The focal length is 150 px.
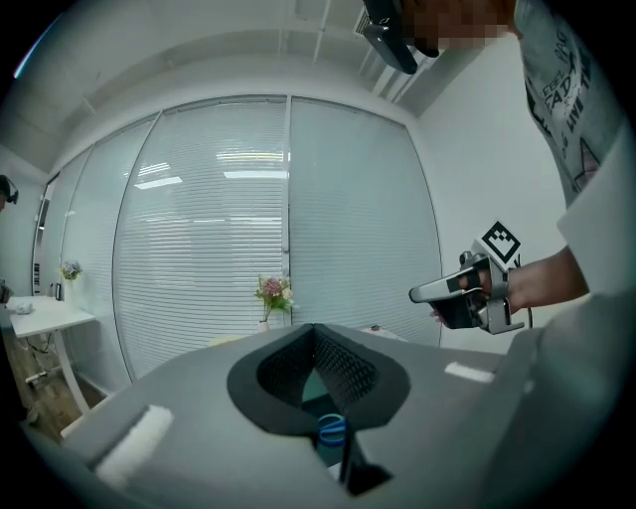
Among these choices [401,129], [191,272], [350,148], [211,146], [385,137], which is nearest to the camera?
[191,272]

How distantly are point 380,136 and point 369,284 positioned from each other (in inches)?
45.52

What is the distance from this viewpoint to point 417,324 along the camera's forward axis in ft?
2.722

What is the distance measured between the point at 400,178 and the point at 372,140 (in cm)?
36.8

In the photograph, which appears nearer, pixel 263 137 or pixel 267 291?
pixel 267 291

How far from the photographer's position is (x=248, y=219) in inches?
27.33

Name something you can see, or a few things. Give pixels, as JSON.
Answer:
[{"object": "blue handles", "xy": [331, 429]}]

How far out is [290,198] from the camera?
754 millimetres

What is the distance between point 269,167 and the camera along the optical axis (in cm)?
75.2

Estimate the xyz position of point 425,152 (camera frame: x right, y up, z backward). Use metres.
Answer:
(1.035, 0.962, -1.090)

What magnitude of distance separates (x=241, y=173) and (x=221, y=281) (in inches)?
22.83

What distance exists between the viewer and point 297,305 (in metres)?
0.691

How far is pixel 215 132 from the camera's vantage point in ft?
2.321

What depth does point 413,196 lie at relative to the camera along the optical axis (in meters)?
0.957

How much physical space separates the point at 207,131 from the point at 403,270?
1.574 m

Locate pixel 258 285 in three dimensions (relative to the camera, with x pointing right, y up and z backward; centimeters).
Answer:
(-27.4, -15.4, -66.4)

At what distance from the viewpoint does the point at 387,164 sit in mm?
942

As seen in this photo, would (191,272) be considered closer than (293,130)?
Yes
